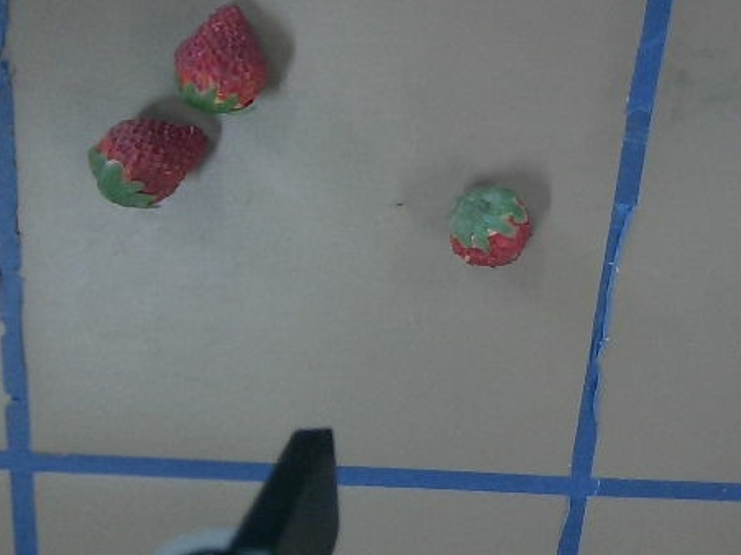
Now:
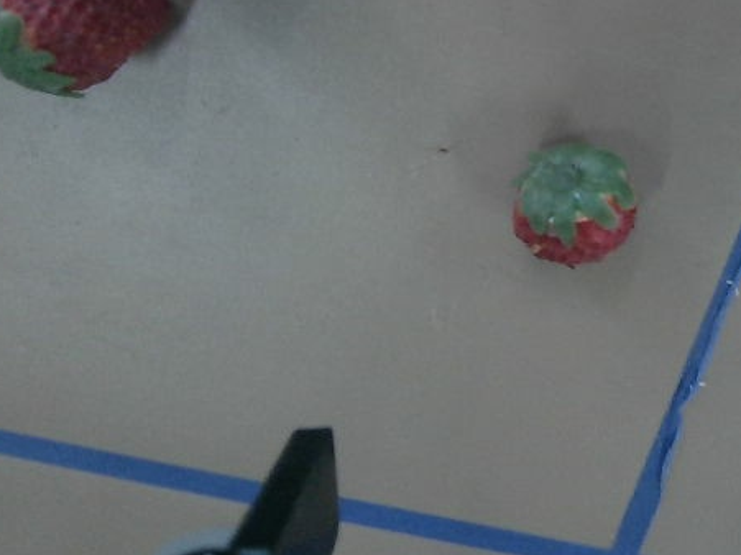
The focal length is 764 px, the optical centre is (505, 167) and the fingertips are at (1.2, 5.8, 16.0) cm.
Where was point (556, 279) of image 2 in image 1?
[491, 280]
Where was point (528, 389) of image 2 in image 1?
[486, 363]
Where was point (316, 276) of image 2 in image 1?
[325, 306]
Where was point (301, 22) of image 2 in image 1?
[293, 136]
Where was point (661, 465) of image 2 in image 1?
[592, 404]
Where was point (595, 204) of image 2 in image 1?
[499, 222]
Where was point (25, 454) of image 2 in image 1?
[134, 471]
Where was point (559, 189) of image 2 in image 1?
[475, 217]
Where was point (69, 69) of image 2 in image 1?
[152, 190]
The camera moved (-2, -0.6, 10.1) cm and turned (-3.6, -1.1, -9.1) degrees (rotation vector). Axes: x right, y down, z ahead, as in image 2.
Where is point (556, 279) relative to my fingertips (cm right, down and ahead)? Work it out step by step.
Match in image 1: (491, 280)
Lens distortion: small
With the camera's turn undone = (491, 280) rotated by (3.6, 1.1, 9.1) degrees = (492, 229)
Parallax in x = 492 - 556 = -64 px
Pixels from centre = 492 - 505 = -13 px
Depth = (focal length · move right - pixels from centre · move ahead) / parallax = (764 · (-2) - (-13) · 10.1) / (-64) = (-1528 - (-131.3)) / (-64) = -1396.7 / (-64) = 21.8 cm
Right of the camera = (x - centre x) · depth / focal length = (556 - 505) · 21.8 / 764 = 1.5 cm
Down from the camera = (y - centre y) · depth / focal length = (279 - 167) · 21.8 / 764 = 3.2 cm
From the fingertips = (right, down, depth) - fingertips = (1.5, 3.2, 21.8) - (1.2, 5.8, 16.0) = (0.3, -2.6, 5.8) cm
Would the fingertips close on that exact spot? no
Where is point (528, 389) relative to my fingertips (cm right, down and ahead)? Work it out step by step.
Match in image 1: (486, 363)
Lens distortion: small
With the camera's turn undone = (486, 363) rotated by (3.6, 1.1, 9.1) degrees = (474, 308)
Parallax in y = 308 - 389 = -81 px
Pixels from centre = 308 - 167 = 141 px
Depth = (focal length · move down - pixels from centre · move ahead) / parallax = (764 · (-0.6) - 141 · 10.1) / (-81) = (-458.4 - 1424.1) / (-81) = -1882.5 / (-81) = 23.2 cm
Right of the camera = (x - centre x) · depth / focal length = (528 - 505) · 23.2 / 764 = 0.7 cm
Down from the camera = (y - centre y) · depth / focal length = (389 - 167) · 23.2 / 764 = 6.7 cm
From the fingertips = (right, down, depth) - fingertips = (0.7, 6.7, 23.2) - (1.2, 5.8, 16.0) = (-0.5, 0.9, 7.2) cm
Would the fingertips close on that exact spot? no
